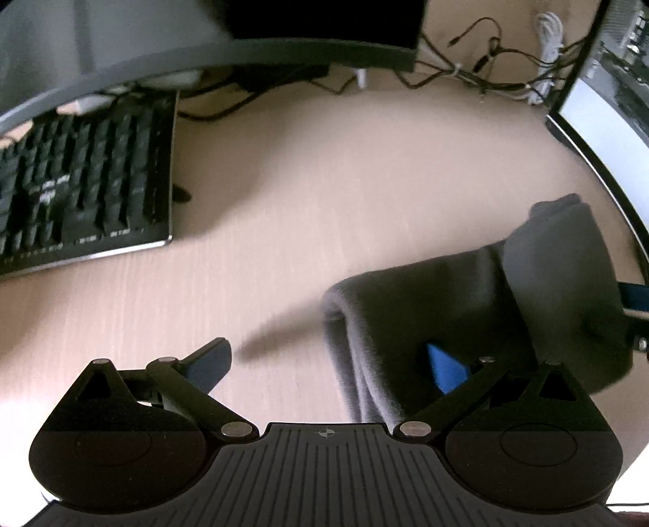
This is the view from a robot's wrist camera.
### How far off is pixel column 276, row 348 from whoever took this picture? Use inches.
The camera is 6.2 inches from pixel column 276, row 348.

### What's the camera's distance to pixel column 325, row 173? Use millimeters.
227 millimeters or so.

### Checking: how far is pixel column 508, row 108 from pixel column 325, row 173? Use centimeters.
Close to 36.1 centimeters.

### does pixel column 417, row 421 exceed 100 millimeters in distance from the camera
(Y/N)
N

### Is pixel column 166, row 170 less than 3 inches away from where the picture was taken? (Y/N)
N

